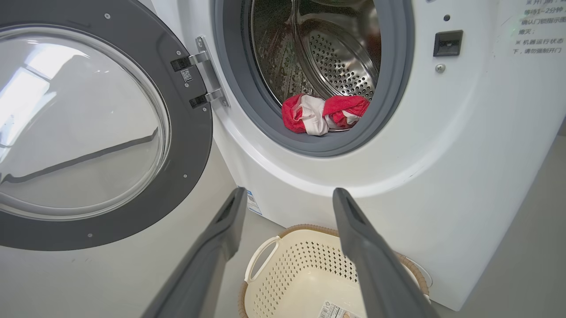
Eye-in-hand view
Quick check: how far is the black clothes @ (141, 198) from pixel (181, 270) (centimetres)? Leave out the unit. Not in the image.
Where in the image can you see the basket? (283, 233)
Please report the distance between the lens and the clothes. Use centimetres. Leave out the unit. 42.5
